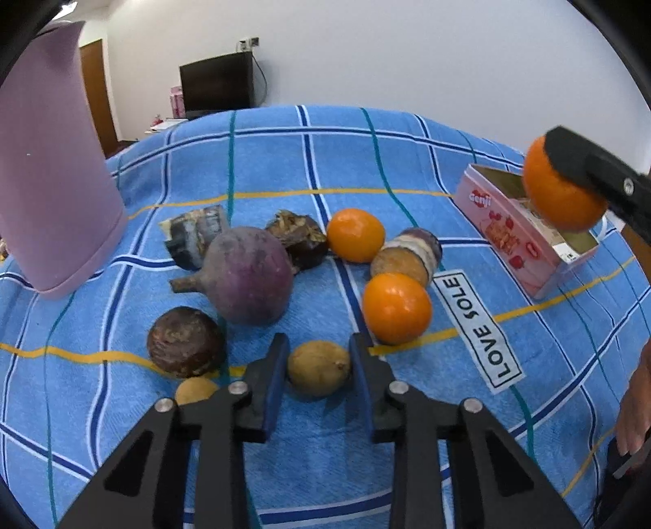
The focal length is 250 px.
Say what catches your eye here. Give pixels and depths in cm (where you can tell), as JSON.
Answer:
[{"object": "tan round fruit", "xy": [318, 367], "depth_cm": 9.8}, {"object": "blue checked cloth", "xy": [407, 163], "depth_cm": 25.2}, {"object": "big purple bulb", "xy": [248, 275], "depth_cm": 10.4}, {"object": "dark wrinkled round fruit", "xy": [185, 342], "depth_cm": 10.1}, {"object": "tall lilac container", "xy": [53, 163]}]

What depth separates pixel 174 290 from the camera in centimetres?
10.8

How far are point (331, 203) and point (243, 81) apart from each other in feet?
5.126

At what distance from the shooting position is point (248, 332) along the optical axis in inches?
5.13

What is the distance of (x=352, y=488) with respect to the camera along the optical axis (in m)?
0.079

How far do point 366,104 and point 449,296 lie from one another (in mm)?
1333

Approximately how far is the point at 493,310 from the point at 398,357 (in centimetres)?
8.9

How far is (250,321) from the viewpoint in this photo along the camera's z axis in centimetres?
11.5

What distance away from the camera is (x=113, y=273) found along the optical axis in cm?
13.6

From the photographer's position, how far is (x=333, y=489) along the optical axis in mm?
79

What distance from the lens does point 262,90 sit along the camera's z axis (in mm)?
1252

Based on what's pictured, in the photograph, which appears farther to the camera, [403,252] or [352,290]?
[352,290]

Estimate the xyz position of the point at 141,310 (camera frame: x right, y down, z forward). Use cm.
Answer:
(-10.9, 1.9, 12.5)

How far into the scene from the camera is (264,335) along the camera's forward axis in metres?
0.130

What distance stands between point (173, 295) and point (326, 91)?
4.788 feet

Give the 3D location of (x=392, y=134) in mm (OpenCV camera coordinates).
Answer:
(87, -170, 251)

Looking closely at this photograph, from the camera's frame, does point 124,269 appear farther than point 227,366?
Yes

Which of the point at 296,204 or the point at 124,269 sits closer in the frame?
the point at 124,269
